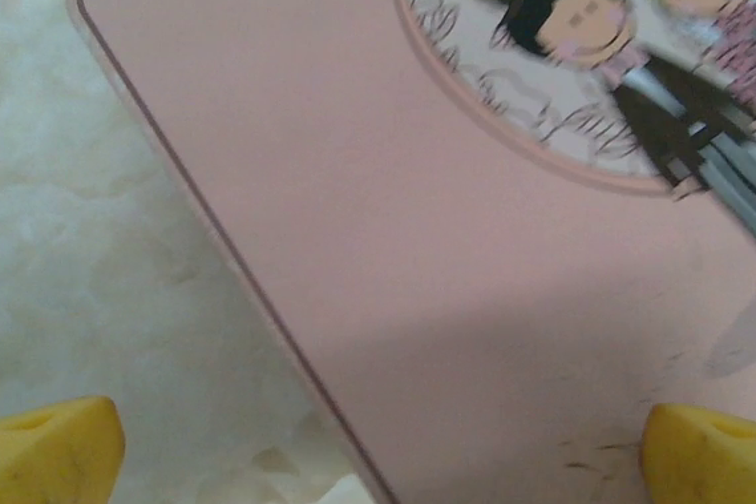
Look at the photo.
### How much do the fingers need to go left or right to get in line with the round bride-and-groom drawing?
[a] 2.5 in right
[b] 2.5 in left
a

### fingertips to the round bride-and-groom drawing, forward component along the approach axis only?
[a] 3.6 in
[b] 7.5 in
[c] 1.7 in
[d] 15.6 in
c

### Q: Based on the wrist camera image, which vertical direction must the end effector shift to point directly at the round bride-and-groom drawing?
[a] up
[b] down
a

